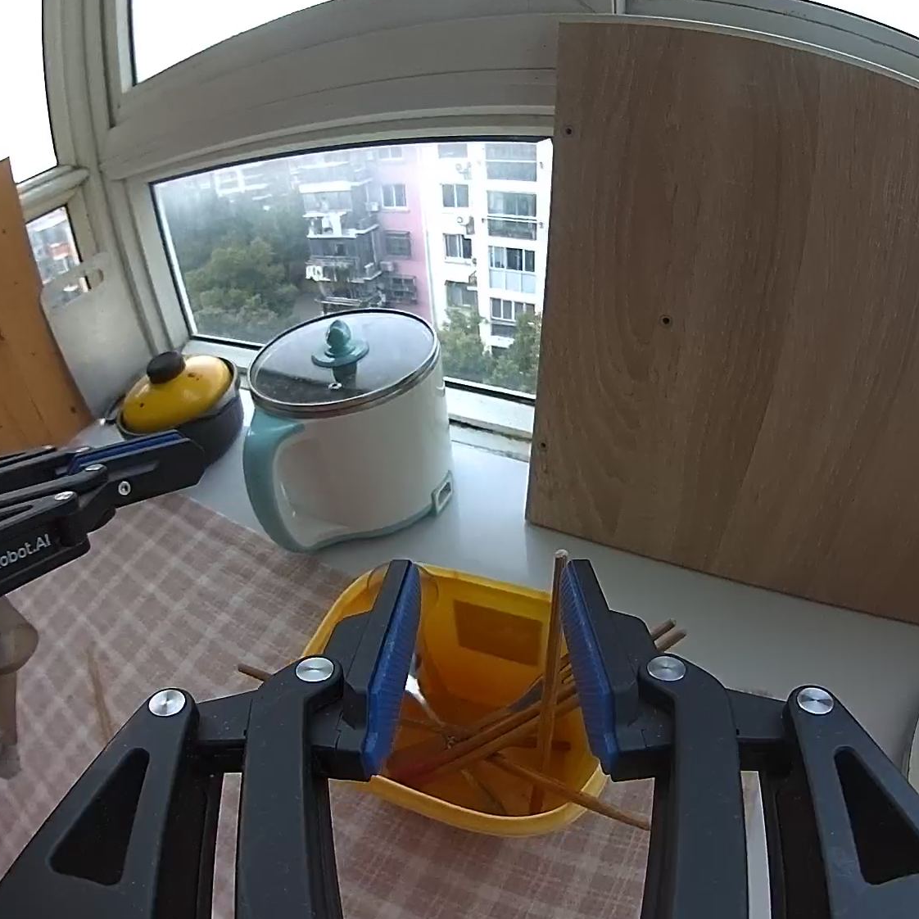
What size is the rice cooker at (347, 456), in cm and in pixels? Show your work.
True size ≈ 19.1 cm
Opposite edges: (330, 316), (357, 537)
Apparent size = √((357 - 330)² + (537 - 316)²) = 223 px
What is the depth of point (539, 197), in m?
0.42
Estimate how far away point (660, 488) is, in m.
0.38
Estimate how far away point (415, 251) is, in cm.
51.2
